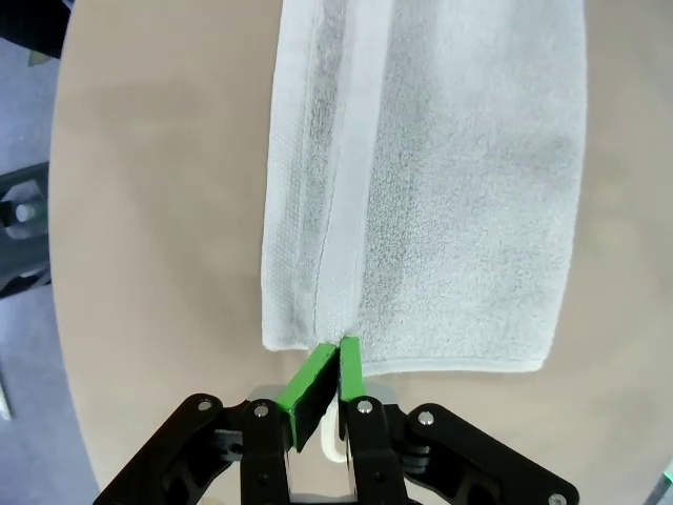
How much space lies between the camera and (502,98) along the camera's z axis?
173mm

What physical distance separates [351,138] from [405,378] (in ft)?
0.443

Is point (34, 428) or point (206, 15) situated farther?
point (34, 428)

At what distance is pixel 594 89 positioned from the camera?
0.574 ft

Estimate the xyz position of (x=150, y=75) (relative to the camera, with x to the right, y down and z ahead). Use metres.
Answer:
(-0.095, -0.095, 0.165)

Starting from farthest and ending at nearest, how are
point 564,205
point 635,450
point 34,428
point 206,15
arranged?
point 34,428, point 635,450, point 564,205, point 206,15

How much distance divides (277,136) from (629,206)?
0.220m

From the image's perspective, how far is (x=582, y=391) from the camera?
22.4 cm

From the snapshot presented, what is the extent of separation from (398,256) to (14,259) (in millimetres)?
977

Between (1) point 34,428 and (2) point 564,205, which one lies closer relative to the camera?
(2) point 564,205

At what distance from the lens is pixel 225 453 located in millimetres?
101

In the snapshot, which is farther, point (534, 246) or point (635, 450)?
point (635, 450)

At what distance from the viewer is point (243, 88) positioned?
170 mm

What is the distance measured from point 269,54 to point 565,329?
0.235 metres

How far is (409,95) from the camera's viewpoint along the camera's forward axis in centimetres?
17.2

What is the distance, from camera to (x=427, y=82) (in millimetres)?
170

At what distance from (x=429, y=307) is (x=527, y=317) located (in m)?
0.063

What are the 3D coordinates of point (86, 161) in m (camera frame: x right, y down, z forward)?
(-0.136, -0.053, 0.174)

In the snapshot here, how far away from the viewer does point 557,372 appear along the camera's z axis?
0.716ft

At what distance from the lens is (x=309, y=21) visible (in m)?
0.160

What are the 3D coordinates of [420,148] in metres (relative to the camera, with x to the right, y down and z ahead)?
(0.042, -0.054, 0.178)

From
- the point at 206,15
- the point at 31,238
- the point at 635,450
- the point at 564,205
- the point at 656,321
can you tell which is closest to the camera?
the point at 206,15

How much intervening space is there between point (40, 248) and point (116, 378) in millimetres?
885
